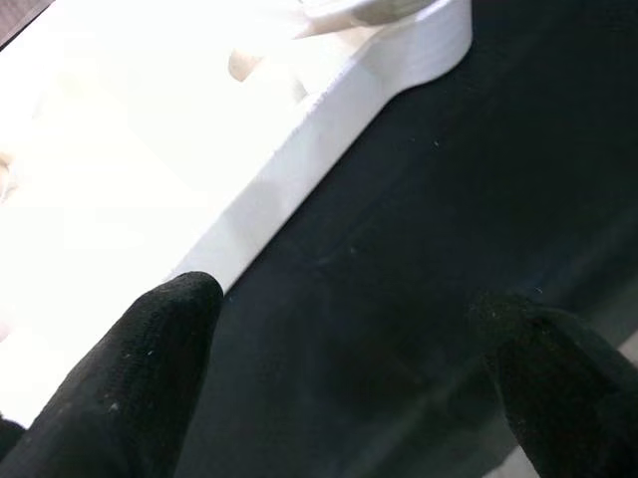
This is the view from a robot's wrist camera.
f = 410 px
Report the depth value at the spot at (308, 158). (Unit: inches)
Roughly 7.6 in
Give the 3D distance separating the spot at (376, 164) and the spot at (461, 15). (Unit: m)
Roughly 0.078 m
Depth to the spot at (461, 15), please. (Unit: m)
Roughly 0.186 m
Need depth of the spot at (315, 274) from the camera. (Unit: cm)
Roughly 20.2 cm
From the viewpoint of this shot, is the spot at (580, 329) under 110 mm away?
Yes
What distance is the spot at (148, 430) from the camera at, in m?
Roughly 0.063 m
